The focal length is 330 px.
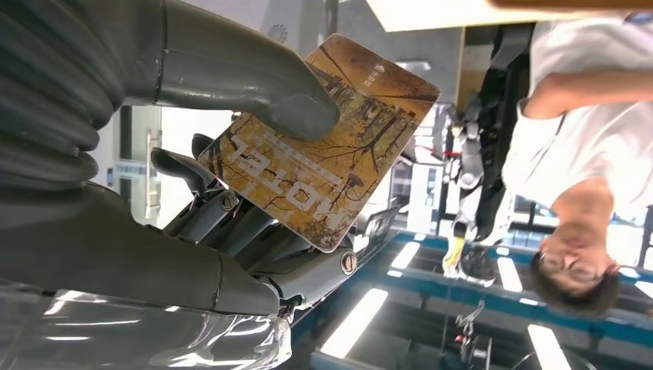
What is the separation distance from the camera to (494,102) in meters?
1.77

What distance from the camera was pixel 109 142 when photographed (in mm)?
3225

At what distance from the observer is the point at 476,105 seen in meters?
1.81

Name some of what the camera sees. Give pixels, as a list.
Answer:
- ID card (332, 143)

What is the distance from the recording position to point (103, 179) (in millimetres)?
3307

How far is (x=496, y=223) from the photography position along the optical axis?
1.89 meters

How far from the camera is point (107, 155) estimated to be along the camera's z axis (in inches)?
128.10
